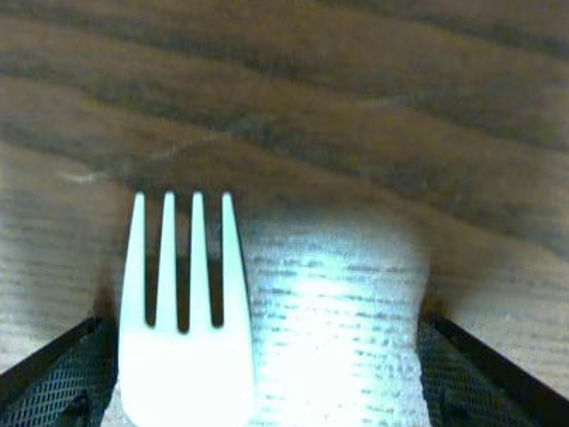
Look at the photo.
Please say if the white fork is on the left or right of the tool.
left

